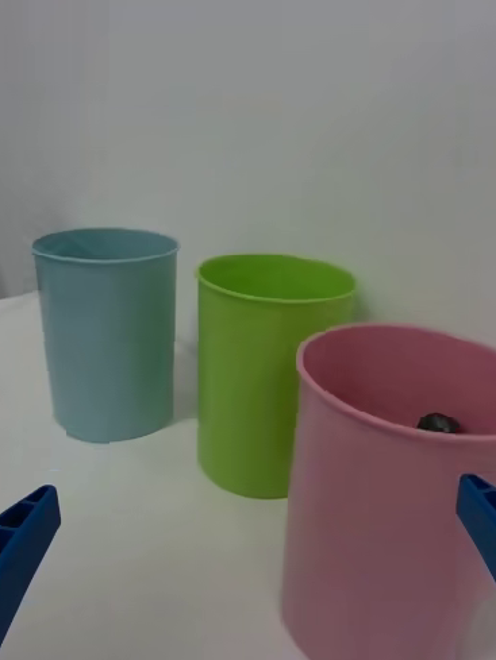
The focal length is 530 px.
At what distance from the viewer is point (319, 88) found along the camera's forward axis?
566 mm

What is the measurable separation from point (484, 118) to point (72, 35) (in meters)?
0.783

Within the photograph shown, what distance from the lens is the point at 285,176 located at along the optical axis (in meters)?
0.626

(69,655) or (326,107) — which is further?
(326,107)

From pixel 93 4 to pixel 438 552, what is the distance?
932mm

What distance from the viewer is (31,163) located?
1.197 metres

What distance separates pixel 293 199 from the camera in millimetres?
624

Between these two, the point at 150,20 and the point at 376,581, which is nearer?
the point at 376,581

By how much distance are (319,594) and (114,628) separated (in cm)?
16.4

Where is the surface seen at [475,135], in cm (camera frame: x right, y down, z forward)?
(19.5, -16.7, 45.5)

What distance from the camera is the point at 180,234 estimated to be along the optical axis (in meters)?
0.813

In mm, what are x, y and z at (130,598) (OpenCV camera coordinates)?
(-96, 221, 428)

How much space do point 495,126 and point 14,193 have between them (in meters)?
1.187

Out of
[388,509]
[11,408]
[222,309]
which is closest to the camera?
[388,509]

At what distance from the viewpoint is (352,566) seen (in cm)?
33.3

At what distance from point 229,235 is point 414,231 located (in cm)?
28.3

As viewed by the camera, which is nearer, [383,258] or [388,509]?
[388,509]

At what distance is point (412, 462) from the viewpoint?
11.24 inches

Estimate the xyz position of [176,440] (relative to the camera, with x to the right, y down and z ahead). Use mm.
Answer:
(-87, 135, 643)

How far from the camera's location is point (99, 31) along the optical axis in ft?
2.841

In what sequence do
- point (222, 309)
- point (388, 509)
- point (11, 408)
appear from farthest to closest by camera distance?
point (11, 408) > point (222, 309) > point (388, 509)

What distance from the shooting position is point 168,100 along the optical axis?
0.766 m

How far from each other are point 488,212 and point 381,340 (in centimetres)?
15.4
